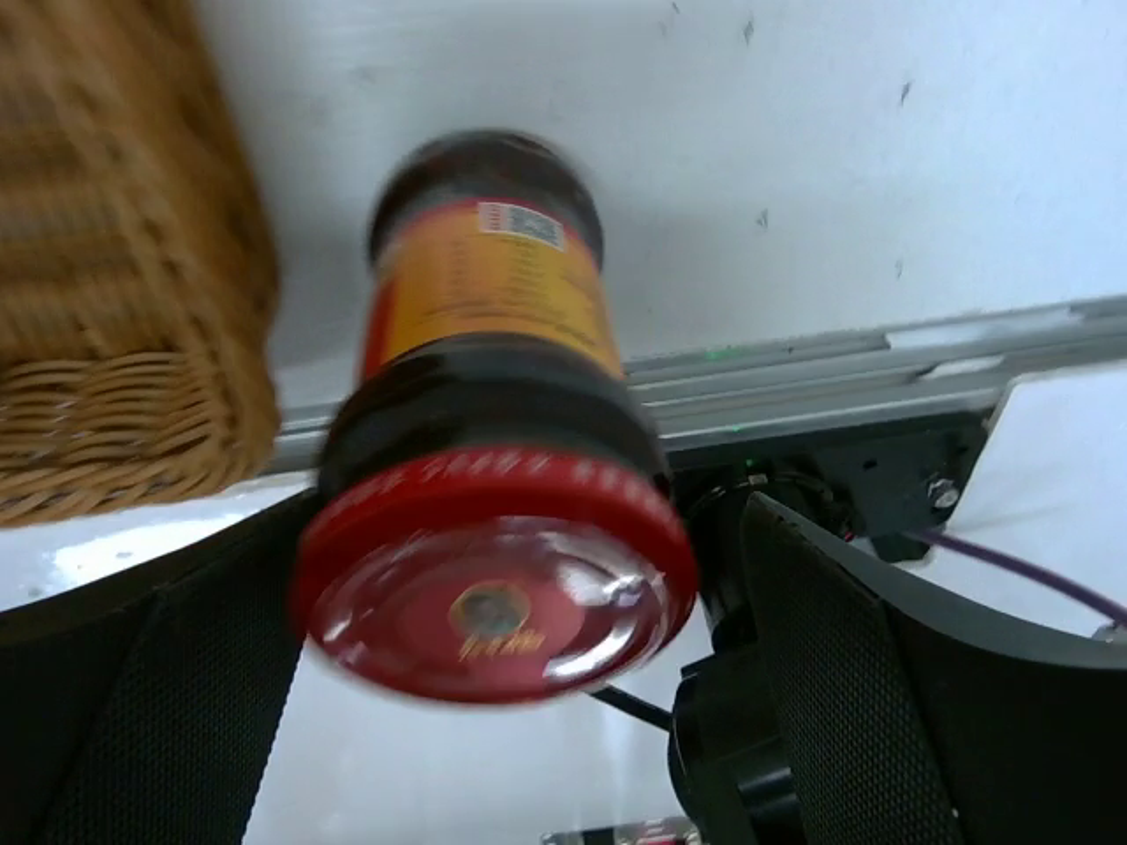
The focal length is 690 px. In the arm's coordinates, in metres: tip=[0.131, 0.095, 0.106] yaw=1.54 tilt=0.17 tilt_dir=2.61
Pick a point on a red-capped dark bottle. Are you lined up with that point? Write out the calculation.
Red-capped dark bottle: at (495, 555)
Spot straight below the gripper: (534, 509)
Offset right in the image ≈ -0.006 m
Offset up in the image ≈ 0.035 m (measured parallel to the ground, though from here the point appears below the landing spot)
Image right, in the arm's axes = (cos(yaw), sin(yaw)) = (cos(1.54), sin(1.54)) = (0.031, 1.000)
Image up, in the arm's axes = (-sin(yaw), cos(yaw)) = (-1.000, 0.031)
Move = offset right · image right + offset up · image up = -0.006 · (0.031, 1.000) + 0.035 · (-1.000, 0.031) = (-0.035, -0.005) m
New position = tip + move = (0.131, 0.095) + (-0.035, -0.005) = (0.096, 0.090) m
Distance to move = √((-0.035)² + (-0.005)²) = 0.035 m
Lined up (within 0.02 m)? 0.035 ≥ 0.02, so no
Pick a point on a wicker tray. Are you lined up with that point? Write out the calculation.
Wicker tray: at (143, 154)
Spot straight below the gripper: (534, 509)
Offset right in the image ≈ -0.068 m
Offset up in the image ≈ 0.067 m
Image right, in the arm's axes = (cos(yaw), sin(yaw)) = (cos(1.54), sin(1.54)) = (0.031, 1.000)
Image up, in the arm's axes = (-sin(yaw), cos(yaw)) = (-1.000, 0.031)
Move = offset right · image right + offset up · image up = -0.068 · (0.031, 1.000) + 0.067 · (-1.000, 0.031) = (-0.069, -0.066) m
New position = tip + move = (0.131, 0.095) + (-0.069, -0.066) = (0.062, 0.029) m
Distance to move = √((-0.069)² + (-0.066)²) = 0.095 m
Lined up (within 0.02 m)? 0.095 ≥ 0.02, so no
